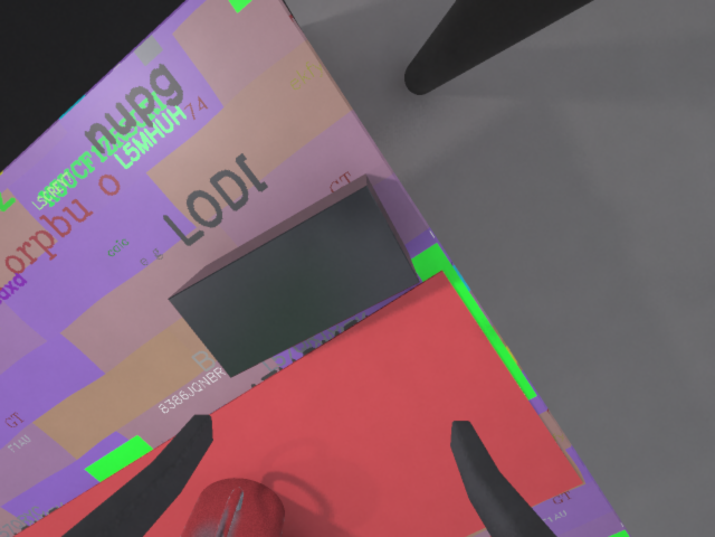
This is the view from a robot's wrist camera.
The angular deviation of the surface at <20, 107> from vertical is 0 degrees.
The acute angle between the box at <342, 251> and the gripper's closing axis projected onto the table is 30 degrees.
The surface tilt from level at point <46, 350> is 0 degrees.
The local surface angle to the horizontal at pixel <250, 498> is 89 degrees.
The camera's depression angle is 70 degrees.
